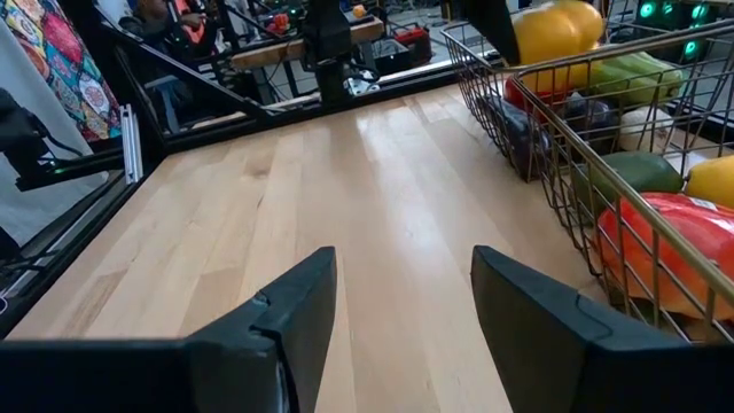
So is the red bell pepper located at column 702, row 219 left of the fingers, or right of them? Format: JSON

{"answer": "right"}

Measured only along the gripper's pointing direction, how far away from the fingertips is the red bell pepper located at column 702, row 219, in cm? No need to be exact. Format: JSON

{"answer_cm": 9}

